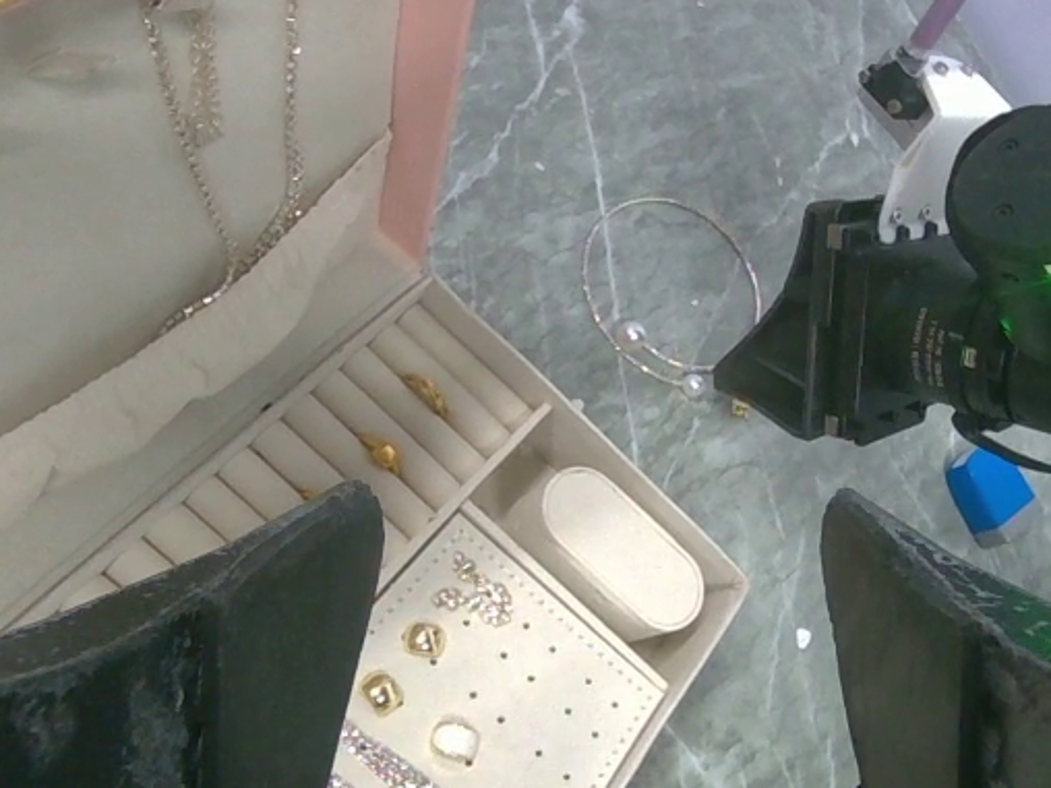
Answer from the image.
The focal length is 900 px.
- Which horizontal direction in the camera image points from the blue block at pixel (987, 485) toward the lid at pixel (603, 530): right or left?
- Left
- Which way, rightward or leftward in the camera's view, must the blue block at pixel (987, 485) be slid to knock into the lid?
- Leftward
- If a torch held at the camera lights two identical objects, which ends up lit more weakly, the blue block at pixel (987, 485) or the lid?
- The blue block
